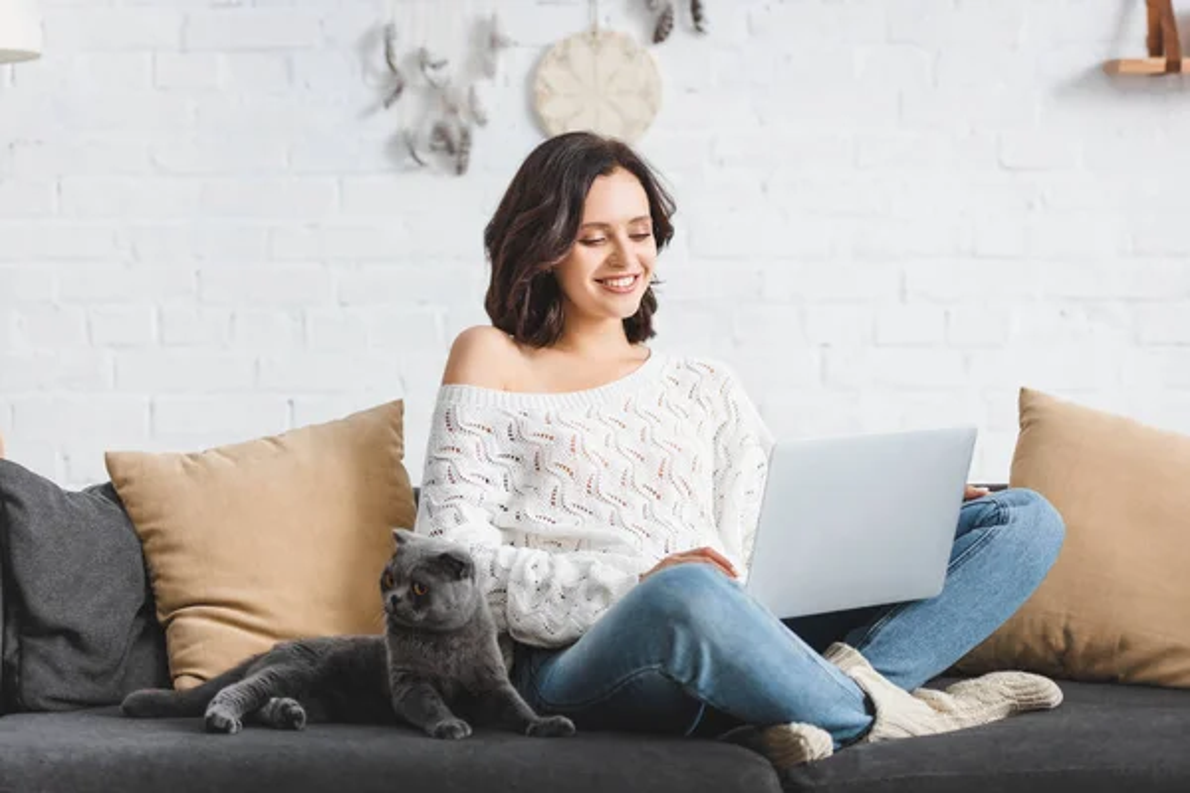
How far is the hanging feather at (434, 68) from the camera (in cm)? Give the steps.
Endpoints: (428, 50), (428, 86)
Actual size ≈ 7.1 cm
Size in the image = 86 - 50 = 36 px
Focal length ≈ 1760 px
Depth = focal length * actual size / size in the image = 1760 * 7.1 / 36 = 347.1 cm
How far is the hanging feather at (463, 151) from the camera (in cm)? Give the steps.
Endpoints: (467, 128), (460, 175)
Actual size ≈ 9.5 cm
Size in the image = sqrt((467 - 460)^2 + (175 - 128)^2) = 48 px
Depth = focal length * actual size / size in the image = 1760 * 9.5 / 48 = 348.3 cm
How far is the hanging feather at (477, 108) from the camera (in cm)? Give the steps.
Endpoints: (470, 85), (483, 126)
Actual size ≈ 8.5 cm
Size in the image = sqrt((483 - 470)^2 + (126 - 85)^2) = 43 px
Depth = focal length * actual size / size in the image = 1760 * 8.5 / 43 = 347.9 cm
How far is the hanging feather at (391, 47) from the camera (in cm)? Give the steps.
Endpoints: (388, 22), (396, 77)
Actual size ≈ 11.0 cm
Size in the image = sqrt((396 - 388)^2 + (77 - 22)^2) = 56 px
Depth = focal length * actual size / size in the image = 1760 * 11.0 / 56 = 345.7 cm
